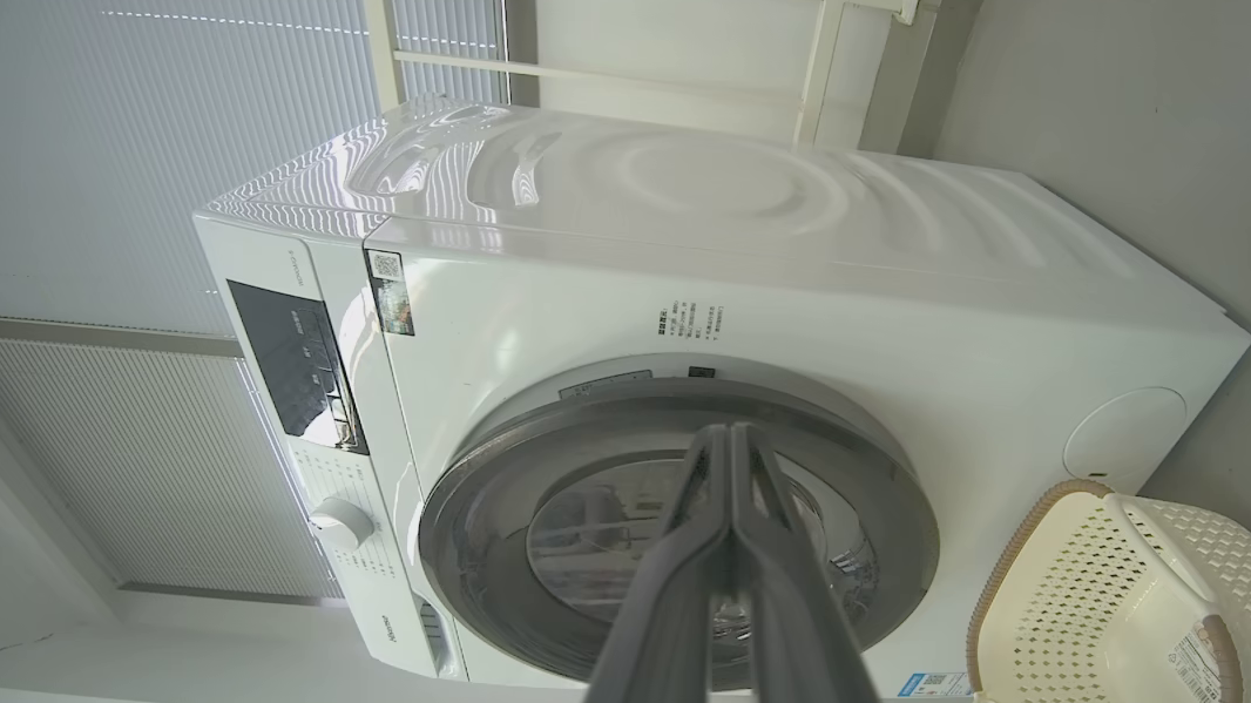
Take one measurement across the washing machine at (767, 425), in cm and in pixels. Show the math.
Physical size ≈ 79.9 cm
Opposite edges: (249, 365), (1152, 470)
Apparent size = √((1152 - 249)² + (470 - 365)²) = 909 px
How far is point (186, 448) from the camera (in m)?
1.873
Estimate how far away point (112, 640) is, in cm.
208.0
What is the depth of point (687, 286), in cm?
41.0
